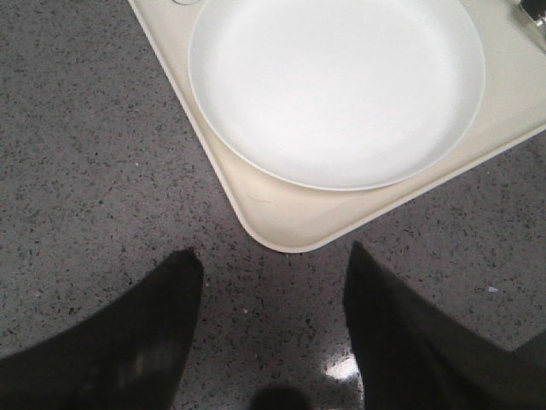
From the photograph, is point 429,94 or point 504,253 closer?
point 504,253

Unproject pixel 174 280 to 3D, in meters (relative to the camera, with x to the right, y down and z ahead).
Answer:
(-0.024, 0.022, 0.100)

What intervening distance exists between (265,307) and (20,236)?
14.7cm

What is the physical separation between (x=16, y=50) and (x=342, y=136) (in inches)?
9.07

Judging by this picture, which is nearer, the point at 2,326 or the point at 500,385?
the point at 500,385

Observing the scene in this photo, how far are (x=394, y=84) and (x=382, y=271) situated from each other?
20.0 centimetres

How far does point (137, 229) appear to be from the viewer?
244mm

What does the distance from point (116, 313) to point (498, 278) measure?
21.8 centimetres

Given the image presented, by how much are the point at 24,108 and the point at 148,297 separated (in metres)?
0.24

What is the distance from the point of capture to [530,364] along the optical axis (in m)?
0.07

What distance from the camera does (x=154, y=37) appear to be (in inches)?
11.23

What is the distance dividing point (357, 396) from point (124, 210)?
163mm

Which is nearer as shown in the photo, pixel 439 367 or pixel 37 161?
pixel 439 367

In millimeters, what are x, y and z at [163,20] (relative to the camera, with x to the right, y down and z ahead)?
(-78, -117, 298)

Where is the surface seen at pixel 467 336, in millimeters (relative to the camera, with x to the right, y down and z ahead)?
(36, 28, 78)

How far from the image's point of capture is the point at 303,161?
0.841ft

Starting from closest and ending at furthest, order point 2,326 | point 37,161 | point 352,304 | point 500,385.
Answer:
point 500,385, point 352,304, point 2,326, point 37,161

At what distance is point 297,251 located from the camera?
0.23 meters

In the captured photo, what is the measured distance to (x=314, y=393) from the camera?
213mm

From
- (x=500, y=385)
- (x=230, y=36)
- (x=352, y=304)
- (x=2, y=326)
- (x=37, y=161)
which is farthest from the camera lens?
(x=230, y=36)

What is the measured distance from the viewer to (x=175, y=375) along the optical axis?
99 mm

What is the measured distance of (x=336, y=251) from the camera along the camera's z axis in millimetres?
238

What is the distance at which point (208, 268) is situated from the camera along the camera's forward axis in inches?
9.27
